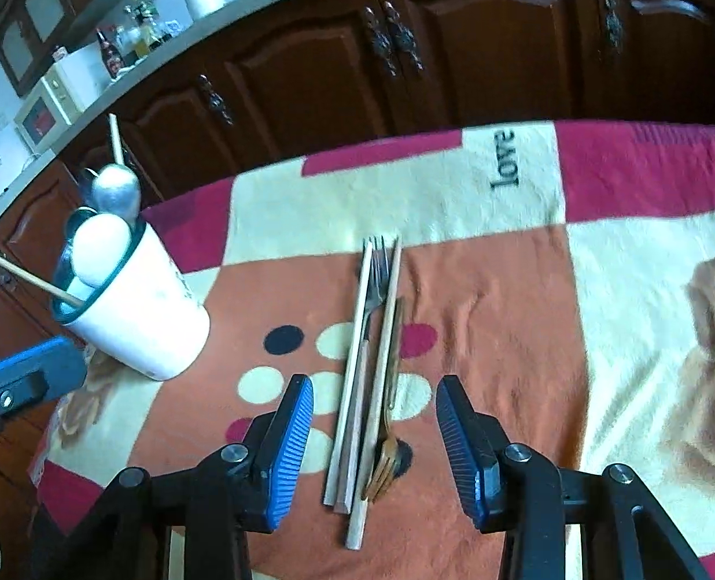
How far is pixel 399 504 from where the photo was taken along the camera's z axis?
0.168 m

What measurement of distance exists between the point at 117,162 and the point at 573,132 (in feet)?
1.250

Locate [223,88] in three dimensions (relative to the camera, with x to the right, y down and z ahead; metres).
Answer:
(-0.304, -0.452, 0.669)

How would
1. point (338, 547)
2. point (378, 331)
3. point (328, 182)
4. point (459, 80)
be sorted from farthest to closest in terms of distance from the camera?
1. point (459, 80)
2. point (328, 182)
3. point (378, 331)
4. point (338, 547)

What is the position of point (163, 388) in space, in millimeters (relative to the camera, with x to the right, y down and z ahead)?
(-179, 90, 287)

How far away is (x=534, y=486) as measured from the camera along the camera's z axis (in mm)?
61

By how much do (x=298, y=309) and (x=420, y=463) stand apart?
6.33 inches

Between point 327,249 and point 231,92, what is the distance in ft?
1.947

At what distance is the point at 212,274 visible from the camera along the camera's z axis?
0.370 metres

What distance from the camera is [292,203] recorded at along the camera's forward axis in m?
0.346

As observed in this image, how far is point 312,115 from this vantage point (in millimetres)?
699

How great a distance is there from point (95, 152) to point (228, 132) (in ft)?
1.774

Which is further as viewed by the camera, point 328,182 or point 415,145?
point 328,182

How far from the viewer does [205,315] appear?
0.317 metres

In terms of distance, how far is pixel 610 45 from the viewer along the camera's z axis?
409mm

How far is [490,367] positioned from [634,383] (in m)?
0.093

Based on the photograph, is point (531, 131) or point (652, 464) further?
point (531, 131)

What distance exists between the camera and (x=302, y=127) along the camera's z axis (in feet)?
2.387

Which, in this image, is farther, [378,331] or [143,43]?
[143,43]

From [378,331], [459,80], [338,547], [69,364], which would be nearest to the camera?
[69,364]

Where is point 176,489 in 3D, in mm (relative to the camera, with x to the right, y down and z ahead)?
(-44, 47, 68)

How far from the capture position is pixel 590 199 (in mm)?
235

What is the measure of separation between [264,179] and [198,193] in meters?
0.111
